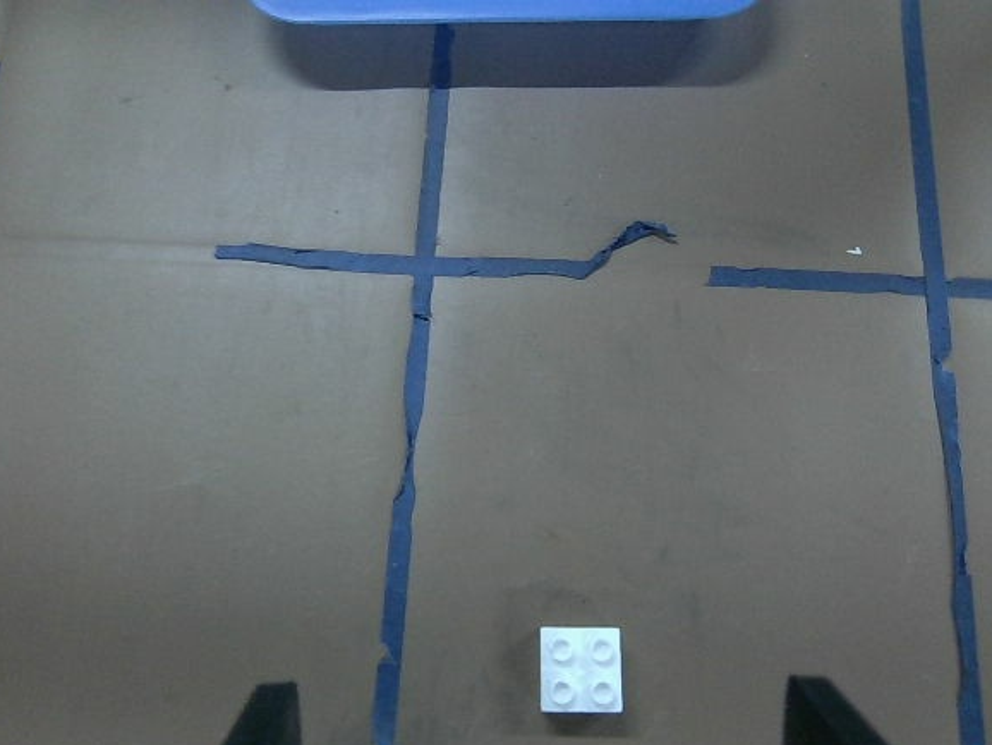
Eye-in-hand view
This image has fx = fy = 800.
estimated width of the white block at pixel (580, 656): 0.031 m
